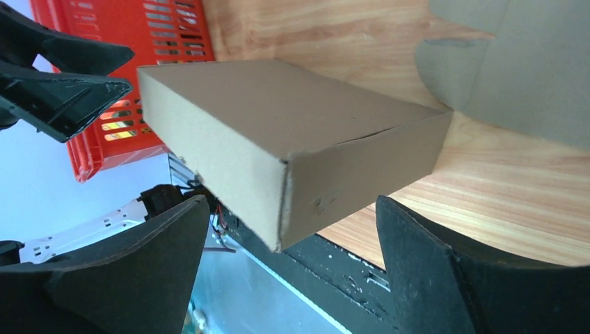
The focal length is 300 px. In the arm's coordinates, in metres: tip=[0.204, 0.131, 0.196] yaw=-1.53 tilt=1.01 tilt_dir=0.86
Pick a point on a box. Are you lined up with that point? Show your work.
Box: pixel (300, 144)
Where the gripper would land if it went straight down: (317, 189)
Offset right in the image ≈ -0.013 m
Offset up in the image ≈ 0.025 m
Image right, in the arm's axes = (cos(yaw), sin(yaw)) = (cos(-1.53), sin(-1.53)) = (0.041, -0.999)
Image up, in the arm's axes = (-sin(yaw), cos(yaw)) = (0.999, 0.041)
Move = offset right × image right + offset up × image up = -0.013 × (0.041, -0.999) + 0.025 × (0.999, 0.041) = (0.024, 0.014) m
Target = tip + move = (0.204, 0.131) + (0.024, 0.014) = (0.228, 0.145) m
Length of the move = √(0.024² + 0.014²) = 0.028 m
Lined up (within 0.02 m)? 0.028 ≥ 0.02, so no
